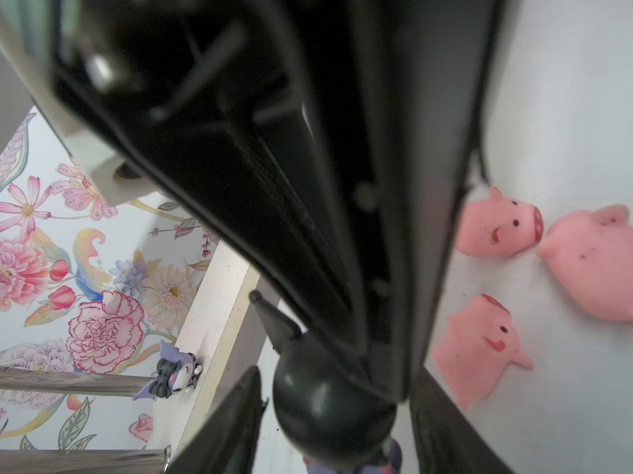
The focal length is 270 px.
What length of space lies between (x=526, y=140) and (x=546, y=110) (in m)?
0.02

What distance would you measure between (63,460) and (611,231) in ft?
1.28

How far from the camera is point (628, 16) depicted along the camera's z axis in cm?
13.5

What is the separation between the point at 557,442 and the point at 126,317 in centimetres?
74.1

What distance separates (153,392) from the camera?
26.5 centimetres

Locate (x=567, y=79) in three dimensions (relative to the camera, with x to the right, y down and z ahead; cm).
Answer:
(15.6, -9.1, 15.0)

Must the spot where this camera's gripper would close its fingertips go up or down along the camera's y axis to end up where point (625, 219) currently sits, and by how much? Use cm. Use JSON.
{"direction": "up", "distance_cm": 5.5}

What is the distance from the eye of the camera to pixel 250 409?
84 mm

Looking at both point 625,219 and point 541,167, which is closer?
point 625,219

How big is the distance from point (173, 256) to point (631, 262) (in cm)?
74.1

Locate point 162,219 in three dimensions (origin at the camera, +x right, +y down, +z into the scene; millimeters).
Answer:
(-362, -39, 662)

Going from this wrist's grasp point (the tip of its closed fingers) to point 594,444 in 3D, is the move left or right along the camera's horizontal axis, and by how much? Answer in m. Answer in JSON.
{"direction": "right", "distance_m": 0.100}

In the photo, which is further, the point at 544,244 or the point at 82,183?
the point at 82,183

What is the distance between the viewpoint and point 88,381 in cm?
37.1

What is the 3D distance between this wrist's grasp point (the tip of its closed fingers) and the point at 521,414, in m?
0.09

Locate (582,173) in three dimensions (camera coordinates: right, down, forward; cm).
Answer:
(14.0, -3.1, 12.8)

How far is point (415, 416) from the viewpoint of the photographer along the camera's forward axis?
8.8cm

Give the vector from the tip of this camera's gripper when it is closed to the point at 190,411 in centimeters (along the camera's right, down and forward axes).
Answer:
(-12.8, 11.1, 17.9)

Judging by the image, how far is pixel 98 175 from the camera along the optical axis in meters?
0.10

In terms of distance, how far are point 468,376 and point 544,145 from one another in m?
0.13

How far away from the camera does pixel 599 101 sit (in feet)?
0.43

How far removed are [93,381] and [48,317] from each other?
0.31 m

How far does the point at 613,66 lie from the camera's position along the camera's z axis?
0.434 ft

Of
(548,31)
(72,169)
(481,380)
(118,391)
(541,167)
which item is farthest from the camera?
(72,169)

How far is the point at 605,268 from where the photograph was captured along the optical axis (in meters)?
0.09

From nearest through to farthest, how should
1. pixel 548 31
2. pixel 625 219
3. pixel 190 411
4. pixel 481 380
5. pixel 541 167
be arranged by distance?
pixel 625 219 → pixel 481 380 → pixel 541 167 → pixel 548 31 → pixel 190 411

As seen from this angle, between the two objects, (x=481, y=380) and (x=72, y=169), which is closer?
(x=481, y=380)
